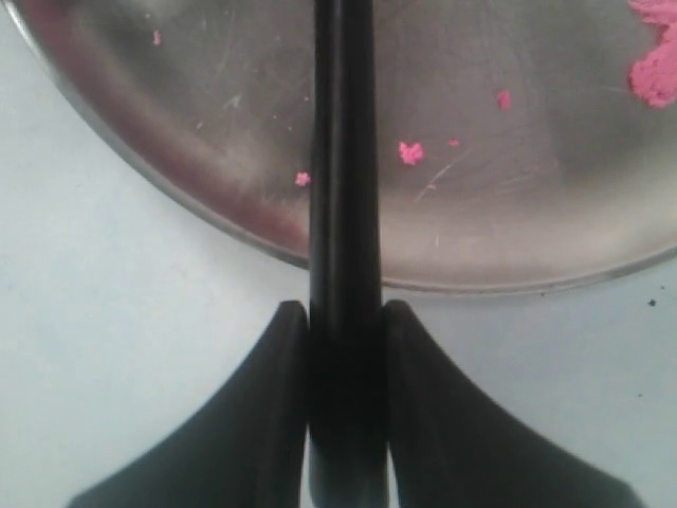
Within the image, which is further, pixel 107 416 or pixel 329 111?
pixel 107 416

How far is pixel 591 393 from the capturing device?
171mm

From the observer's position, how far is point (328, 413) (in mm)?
116

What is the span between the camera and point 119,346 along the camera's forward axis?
17.0cm

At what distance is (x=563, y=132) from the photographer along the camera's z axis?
15.8 centimetres

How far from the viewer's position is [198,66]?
15.4 cm

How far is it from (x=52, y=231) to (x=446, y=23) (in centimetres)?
13.7

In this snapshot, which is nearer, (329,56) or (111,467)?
(329,56)

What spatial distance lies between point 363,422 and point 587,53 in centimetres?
12.4

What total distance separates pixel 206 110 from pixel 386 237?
66 millimetres

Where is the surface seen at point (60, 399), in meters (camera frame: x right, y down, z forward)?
(-0.090, 0.055, 0.171)

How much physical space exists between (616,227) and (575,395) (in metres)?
0.056

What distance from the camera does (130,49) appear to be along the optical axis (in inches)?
5.96

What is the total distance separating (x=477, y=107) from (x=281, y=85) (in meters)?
0.059

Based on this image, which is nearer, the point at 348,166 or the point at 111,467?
the point at 348,166

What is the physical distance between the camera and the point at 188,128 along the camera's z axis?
0.155 m

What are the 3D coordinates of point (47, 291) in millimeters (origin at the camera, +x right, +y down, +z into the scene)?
(-93, 20, 168)

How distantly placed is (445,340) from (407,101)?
0.077 metres

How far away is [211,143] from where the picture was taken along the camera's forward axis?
0.155 metres

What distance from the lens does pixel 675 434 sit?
0.172m

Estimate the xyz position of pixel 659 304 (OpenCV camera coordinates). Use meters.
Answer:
(0.102, 0.024, 0.167)
